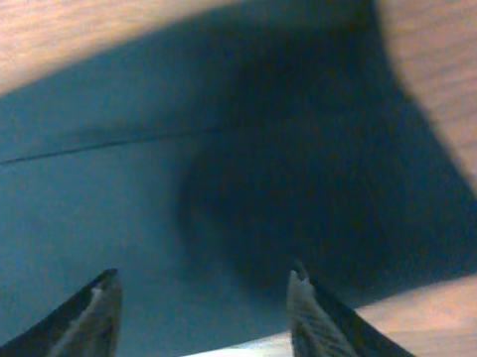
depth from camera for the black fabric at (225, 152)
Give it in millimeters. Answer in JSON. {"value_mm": 145}
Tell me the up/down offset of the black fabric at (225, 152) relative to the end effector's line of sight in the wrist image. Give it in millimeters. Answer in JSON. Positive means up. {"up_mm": 21}
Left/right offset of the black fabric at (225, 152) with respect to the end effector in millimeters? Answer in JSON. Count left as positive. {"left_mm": -9}
